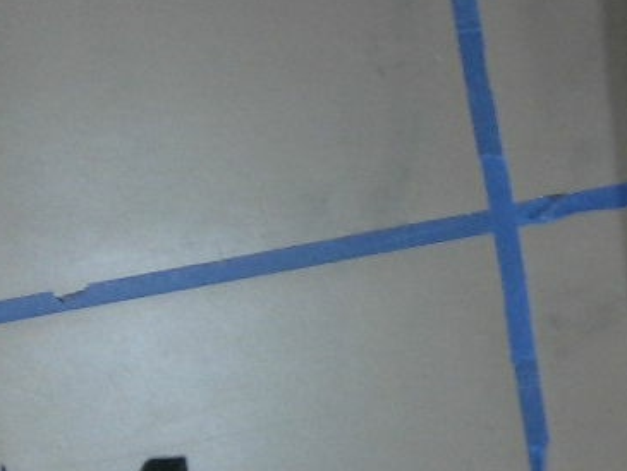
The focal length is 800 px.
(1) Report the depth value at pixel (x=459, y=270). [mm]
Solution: Measured from the camera, pixel (x=459, y=270) is 323mm away.
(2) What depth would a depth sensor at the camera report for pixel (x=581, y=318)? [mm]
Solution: Pixel (x=581, y=318) has a depth from the camera of 323mm.
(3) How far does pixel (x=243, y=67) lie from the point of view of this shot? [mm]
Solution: The camera sees pixel (x=243, y=67) at a depth of 311mm.
